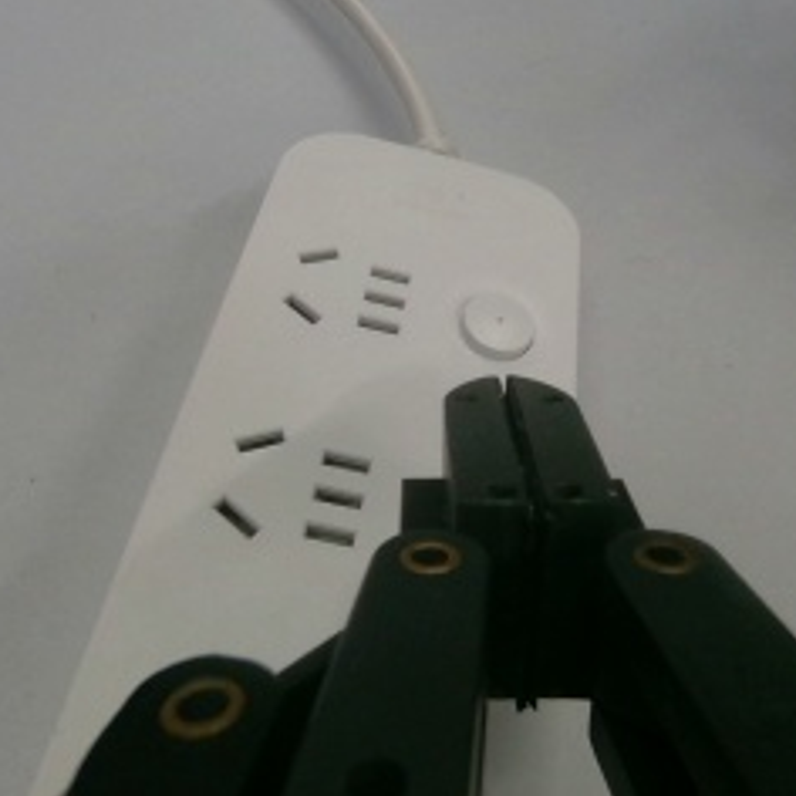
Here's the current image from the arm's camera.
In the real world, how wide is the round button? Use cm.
Roughly 1.3 centimetres
